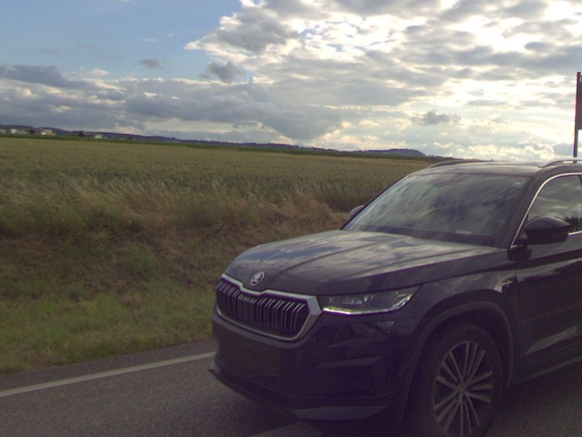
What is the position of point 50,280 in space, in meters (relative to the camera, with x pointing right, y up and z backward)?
(-3.21, -0.79, -8.91)

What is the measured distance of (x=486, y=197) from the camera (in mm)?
5246

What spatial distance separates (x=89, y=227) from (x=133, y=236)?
0.67 meters

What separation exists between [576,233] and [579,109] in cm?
963

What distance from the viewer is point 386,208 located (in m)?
5.03

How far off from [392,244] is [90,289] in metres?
6.02

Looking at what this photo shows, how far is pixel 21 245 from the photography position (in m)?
9.37

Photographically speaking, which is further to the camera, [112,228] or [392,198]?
[112,228]

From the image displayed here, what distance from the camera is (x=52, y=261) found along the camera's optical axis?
925 cm

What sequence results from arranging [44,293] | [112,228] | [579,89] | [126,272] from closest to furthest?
[44,293] < [126,272] < [112,228] < [579,89]

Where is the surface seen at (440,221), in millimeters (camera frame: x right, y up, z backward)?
(1342, -30, -5489)

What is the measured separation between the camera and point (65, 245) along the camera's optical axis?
958 centimetres

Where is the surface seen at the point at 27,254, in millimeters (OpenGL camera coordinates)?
(-3655, -459, -9254)

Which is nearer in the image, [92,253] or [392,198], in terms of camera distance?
[392,198]

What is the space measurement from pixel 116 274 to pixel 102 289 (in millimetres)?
406

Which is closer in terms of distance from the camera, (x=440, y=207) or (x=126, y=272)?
(x=440, y=207)

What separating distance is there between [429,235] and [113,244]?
22.7ft

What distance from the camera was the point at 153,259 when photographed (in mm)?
9912

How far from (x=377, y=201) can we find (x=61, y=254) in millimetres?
5940

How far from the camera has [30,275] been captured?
890 cm

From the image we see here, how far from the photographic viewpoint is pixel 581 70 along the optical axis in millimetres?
12373

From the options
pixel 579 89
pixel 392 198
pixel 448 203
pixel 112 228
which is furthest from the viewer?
pixel 579 89

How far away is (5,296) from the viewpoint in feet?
27.5
